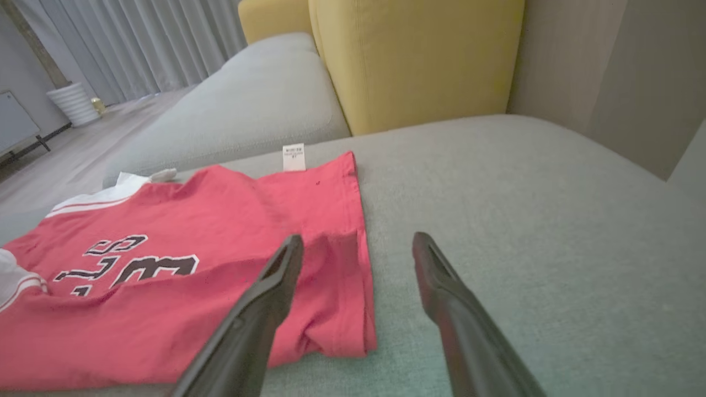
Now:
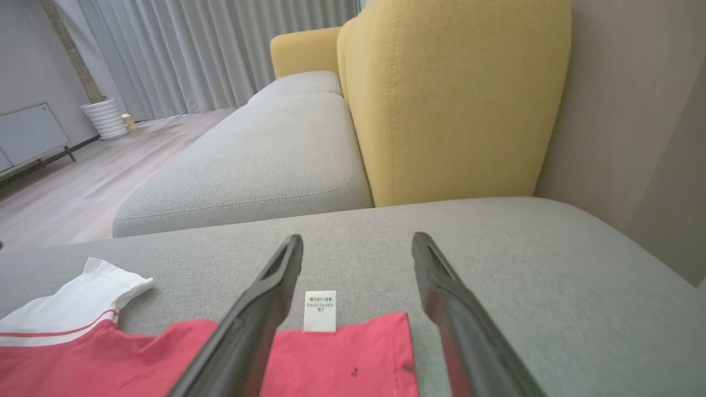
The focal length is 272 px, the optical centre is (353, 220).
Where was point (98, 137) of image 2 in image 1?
[70, 124]
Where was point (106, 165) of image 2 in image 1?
[83, 150]
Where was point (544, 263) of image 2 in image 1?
[503, 153]
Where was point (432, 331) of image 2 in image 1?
[403, 203]
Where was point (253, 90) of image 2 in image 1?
[225, 59]
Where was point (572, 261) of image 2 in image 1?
[528, 149]
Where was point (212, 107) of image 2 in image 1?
[184, 83]
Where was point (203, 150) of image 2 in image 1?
[181, 110]
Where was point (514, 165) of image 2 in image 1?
[483, 89]
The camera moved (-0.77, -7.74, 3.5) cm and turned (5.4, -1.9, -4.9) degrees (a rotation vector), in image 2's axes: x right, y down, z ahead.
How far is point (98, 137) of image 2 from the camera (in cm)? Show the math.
In image 1: (70, 124)
Lens distortion: too large to triangulate
Depth by eye: about 281.3 cm
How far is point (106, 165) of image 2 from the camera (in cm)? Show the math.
In image 1: (83, 150)
Lens distortion: too large to triangulate
Depth by eye: about 202.5 cm
